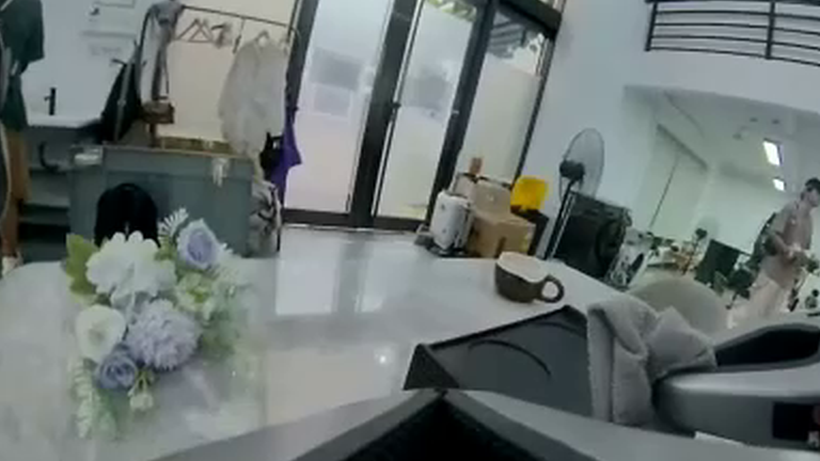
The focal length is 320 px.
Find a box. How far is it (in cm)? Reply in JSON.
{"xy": [496, 233], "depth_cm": 264.6}
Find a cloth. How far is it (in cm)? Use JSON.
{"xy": [639, 346], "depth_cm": 14.2}
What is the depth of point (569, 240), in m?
3.295
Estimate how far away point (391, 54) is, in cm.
252.4
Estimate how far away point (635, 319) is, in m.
0.152
